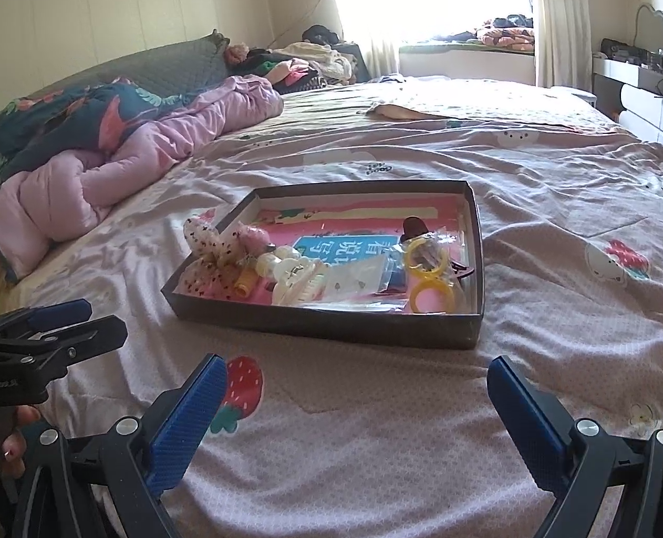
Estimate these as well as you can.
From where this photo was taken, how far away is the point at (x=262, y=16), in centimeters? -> 236.3 cm
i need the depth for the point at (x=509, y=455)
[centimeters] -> 14.8 cm
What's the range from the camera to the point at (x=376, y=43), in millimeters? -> 2264 mm
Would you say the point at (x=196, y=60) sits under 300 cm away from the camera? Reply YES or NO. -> YES
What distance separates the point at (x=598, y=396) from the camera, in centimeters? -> 14.8 cm
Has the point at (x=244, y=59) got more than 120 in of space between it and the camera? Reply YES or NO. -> NO
